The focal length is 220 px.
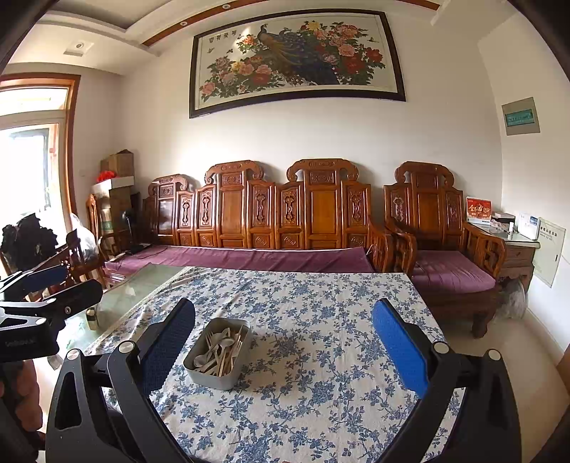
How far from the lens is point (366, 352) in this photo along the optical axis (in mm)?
482

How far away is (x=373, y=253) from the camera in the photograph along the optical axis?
129.1cm

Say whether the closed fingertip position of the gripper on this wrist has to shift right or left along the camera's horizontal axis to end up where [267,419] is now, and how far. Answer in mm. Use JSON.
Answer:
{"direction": "left", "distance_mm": 34}

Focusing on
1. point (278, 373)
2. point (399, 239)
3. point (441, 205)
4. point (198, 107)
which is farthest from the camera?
point (198, 107)

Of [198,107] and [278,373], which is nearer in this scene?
[278,373]

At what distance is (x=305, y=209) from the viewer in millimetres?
1570

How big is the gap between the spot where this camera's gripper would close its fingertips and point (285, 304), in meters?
0.63

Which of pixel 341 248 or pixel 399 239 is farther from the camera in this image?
pixel 341 248

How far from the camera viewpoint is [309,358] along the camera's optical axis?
0.49m

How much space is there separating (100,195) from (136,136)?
752 mm

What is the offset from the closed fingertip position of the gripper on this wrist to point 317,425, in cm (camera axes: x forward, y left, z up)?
(17.5, -6.4, -31.5)

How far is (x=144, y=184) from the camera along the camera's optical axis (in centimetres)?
191.4

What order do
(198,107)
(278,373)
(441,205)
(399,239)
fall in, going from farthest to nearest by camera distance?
(198,107)
(441,205)
(399,239)
(278,373)

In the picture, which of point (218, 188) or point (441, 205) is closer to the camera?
point (441, 205)

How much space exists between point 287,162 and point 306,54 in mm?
959

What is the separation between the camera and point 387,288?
0.77 meters

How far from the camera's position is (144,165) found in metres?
1.86

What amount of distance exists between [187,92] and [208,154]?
27.86 inches

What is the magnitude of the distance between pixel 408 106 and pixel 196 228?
6.589ft

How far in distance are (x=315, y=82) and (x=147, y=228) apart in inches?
79.50

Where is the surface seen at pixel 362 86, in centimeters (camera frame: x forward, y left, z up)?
(128.2, -59.2, 116.2)

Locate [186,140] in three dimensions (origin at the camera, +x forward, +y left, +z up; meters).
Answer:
(1.701, 0.880, 0.906)

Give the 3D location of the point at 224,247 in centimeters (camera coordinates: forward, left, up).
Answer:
(172.3, 47.5, -5.8)

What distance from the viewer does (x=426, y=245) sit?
4.523 feet

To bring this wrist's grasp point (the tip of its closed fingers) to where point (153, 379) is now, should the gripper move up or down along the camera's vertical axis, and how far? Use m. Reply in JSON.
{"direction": "down", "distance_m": 0.021}

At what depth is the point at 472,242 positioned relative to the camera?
1.15m

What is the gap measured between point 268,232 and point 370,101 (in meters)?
1.29
